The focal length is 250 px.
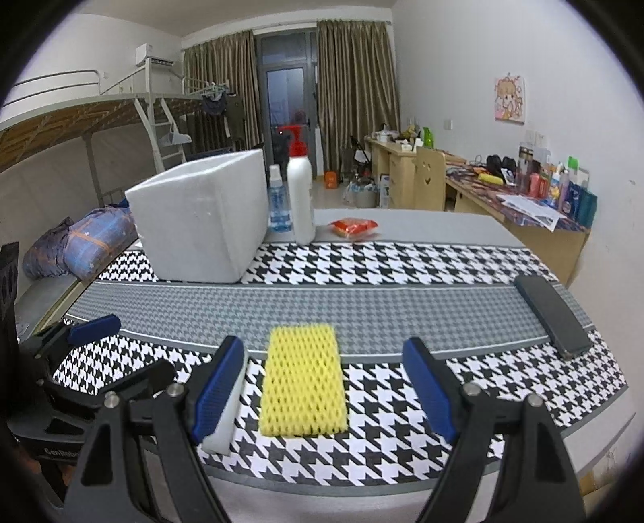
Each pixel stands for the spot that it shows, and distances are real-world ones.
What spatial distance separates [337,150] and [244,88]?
1.727 meters

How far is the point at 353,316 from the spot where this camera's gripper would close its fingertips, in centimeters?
13.9

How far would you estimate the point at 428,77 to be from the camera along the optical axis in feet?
5.701

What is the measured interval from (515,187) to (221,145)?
147.26 inches

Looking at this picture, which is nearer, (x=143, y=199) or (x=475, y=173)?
(x=143, y=199)

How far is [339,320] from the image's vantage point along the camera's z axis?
0.261 m

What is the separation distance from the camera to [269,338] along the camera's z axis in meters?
0.243

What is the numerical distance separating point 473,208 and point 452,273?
1.891 feet

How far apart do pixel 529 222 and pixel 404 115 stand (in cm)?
306.1

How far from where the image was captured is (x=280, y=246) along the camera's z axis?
0.405 metres

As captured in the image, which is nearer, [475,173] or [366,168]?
[475,173]

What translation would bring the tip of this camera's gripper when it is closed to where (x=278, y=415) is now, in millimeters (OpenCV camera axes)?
(-35, 72, 36)

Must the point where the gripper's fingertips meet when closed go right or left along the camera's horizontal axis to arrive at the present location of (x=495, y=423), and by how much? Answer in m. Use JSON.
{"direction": "right", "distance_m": 0.057}

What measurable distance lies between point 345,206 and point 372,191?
0.369m

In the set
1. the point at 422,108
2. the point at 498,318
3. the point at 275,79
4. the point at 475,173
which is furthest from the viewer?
the point at 275,79

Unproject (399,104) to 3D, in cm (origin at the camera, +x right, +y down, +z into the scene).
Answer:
(110.3, -244.5, 281.2)

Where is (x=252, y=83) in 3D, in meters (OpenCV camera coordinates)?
(-1.030, -2.774, 2.693)

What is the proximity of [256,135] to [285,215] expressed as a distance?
347.7cm

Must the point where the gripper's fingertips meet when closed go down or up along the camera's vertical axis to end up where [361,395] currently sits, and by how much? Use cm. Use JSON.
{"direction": "down", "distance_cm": 6.5}

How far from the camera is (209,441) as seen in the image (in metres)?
0.143

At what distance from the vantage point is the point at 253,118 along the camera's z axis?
3.001m

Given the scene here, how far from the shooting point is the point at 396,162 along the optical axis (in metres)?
1.669

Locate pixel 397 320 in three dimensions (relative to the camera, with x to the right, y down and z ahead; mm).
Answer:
(80, 50, 256)

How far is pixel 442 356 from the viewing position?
0.210m

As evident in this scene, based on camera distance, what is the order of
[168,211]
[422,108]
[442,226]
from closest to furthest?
1. [168,211]
2. [442,226]
3. [422,108]

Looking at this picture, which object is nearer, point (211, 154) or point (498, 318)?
point (498, 318)

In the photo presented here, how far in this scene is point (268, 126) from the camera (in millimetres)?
3223
